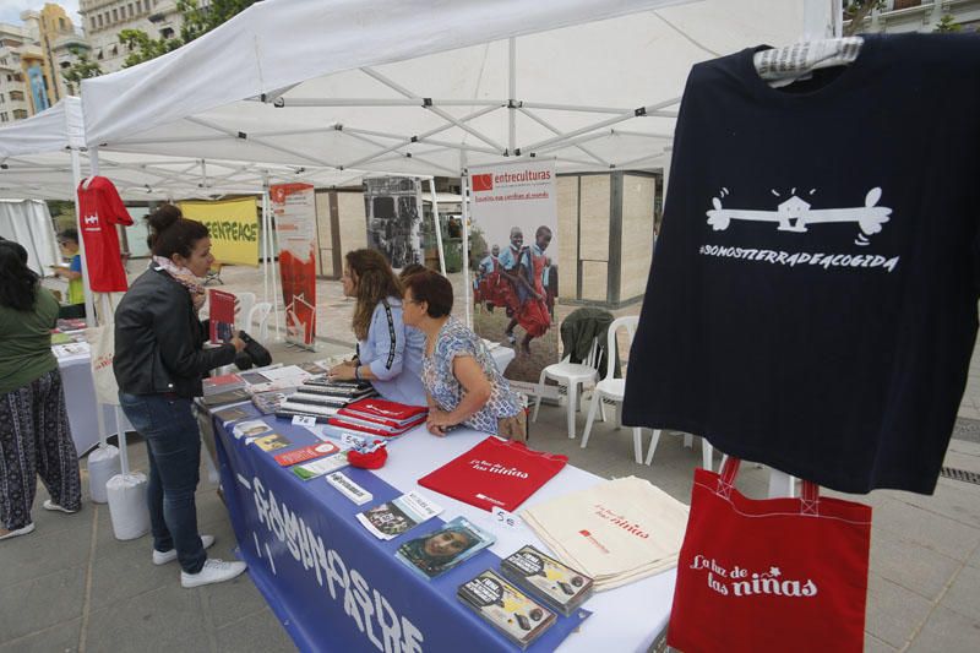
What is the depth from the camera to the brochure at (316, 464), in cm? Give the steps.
Edges: (294, 474), (347, 458)
Real size across the line of sight ≈ 20.4 cm
Size in pixels = √((347 − 294)² + (474 − 458)²) = 55 px
Focal length ≈ 490 px
Distance = focal length × real size / size in pixels = 490 × 20.4 / 55 = 181.7 cm
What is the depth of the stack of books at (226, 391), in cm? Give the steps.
Edges: (199, 403), (246, 392)
Real size across the line of sight ≈ 27.4 cm
Size in pixels = √((246 − 199)² + (403 − 392)²) = 48 px
Distance = focal length × real size / size in pixels = 490 × 27.4 / 48 = 279.7 cm
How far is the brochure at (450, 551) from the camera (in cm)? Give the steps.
Edges: (409, 566), (480, 530)
Real size across the line of sight ≈ 21.6 cm
Size in pixels = √((480 − 409)² + (566 − 530)²) = 80 px
Distance = focal length × real size / size in pixels = 490 × 21.6 / 80 = 132.3 cm
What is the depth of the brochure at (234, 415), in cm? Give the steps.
Edges: (216, 418), (253, 410)
Real size across the line of sight ≈ 18.6 cm
Size in pixels = √((253 − 216)² + (418 − 410)²) = 38 px
Distance = focal length × real size / size in pixels = 490 × 18.6 / 38 = 239.8 cm
